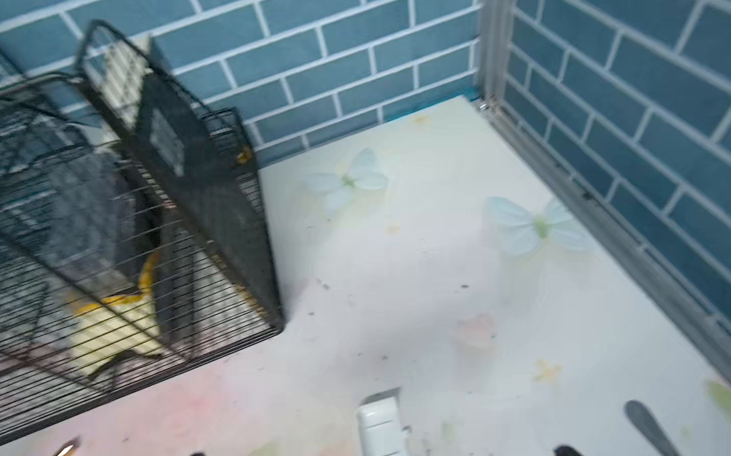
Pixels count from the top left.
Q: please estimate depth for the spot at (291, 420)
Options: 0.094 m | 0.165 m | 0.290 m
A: 0.290 m
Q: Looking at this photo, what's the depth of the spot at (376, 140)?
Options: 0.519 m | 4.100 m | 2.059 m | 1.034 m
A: 0.519 m
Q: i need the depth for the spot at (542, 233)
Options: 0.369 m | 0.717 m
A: 0.369 m
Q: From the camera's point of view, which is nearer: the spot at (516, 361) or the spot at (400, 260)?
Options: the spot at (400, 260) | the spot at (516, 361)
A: the spot at (516, 361)
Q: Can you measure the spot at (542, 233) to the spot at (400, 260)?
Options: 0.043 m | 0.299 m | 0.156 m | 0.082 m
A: 0.156 m
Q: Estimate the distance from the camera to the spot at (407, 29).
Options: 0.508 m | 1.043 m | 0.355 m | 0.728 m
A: 0.508 m
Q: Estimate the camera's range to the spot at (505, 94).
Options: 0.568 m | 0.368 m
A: 0.568 m
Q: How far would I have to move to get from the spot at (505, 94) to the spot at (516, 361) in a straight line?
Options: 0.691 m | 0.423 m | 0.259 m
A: 0.423 m
